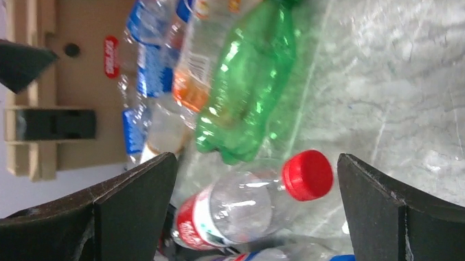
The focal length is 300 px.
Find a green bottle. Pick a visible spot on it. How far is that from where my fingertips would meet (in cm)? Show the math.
Where the fingertips would meet: at (256, 159), depth: about 14.9 cm
Green bottle: at (253, 67), depth: about 23.0 cm
Ahead = object depth - fingertip depth = 23.0 - 14.9 = 8.1 cm
Right of the fingertips: about -0.6 cm
Down from the fingertips: about -6.0 cm
Straight-line distance = sqrt(ahead^2 + right^2 + down^2) = sqrt(8.1^2 + (-0.6)^2 + (-6.0)^2) = 10.1 cm
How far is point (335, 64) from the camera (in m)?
0.223
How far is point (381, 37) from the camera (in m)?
0.192
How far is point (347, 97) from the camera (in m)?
0.214
